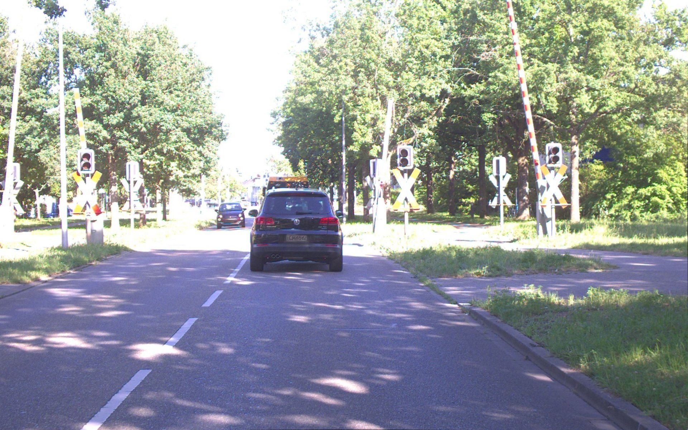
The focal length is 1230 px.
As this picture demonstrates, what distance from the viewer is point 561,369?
10495mm

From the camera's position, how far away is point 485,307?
16108 millimetres

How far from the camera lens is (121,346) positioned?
12.7 metres

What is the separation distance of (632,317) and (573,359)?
8.37ft

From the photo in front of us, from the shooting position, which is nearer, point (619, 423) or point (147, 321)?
point (619, 423)

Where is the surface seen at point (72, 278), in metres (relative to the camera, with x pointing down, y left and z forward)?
(1.31, 5.28, 24.09)

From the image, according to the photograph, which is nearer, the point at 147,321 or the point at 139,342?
the point at 139,342

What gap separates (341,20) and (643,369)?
49034 mm

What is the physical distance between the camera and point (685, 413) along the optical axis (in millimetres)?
7856

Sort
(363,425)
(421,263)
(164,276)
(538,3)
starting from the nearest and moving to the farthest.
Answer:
(363,425)
(164,276)
(421,263)
(538,3)

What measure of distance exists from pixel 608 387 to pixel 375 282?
40.2 feet

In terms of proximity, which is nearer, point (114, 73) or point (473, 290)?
point (473, 290)

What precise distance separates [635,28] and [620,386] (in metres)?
46.3

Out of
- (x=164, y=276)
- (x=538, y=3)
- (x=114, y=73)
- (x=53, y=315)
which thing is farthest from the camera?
(x=538, y=3)

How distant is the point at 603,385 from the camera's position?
9450 mm

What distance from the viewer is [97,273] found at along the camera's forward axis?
82.3 ft

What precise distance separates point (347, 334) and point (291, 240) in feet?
30.6

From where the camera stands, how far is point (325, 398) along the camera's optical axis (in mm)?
9325

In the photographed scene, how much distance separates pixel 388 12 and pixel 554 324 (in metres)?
46.3

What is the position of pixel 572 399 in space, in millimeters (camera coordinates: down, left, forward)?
(1434, -1761, 9366)

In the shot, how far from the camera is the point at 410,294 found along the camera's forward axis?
18.9 meters

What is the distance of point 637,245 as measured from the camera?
29625 mm

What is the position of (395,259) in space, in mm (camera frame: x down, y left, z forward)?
(1118, -1243, 28194)
